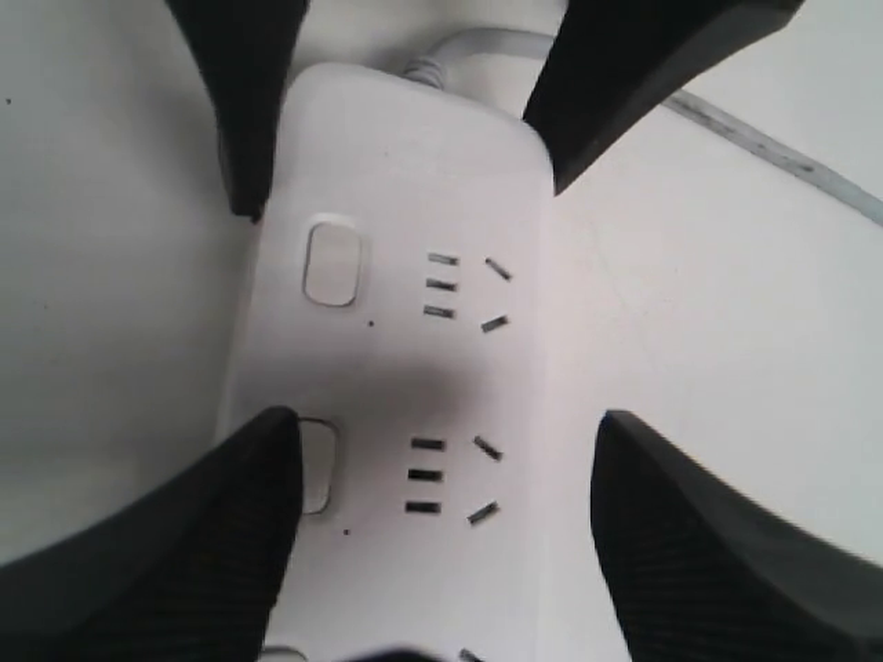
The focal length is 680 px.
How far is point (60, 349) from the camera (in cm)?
14.5
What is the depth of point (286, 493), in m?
0.11
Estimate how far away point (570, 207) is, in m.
0.20
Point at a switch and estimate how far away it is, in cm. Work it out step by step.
Pixel: (331, 264)
Opposite edges: (328, 305), (337, 225)
Span in the image = sqrt((337 - 328)^2 + (305 - 225)^2) = 81 px
Real span ≈ 1.7 cm
Distance = focal length * real span / span in the image = 680 * 1.7 / 81 = 14.3 cm
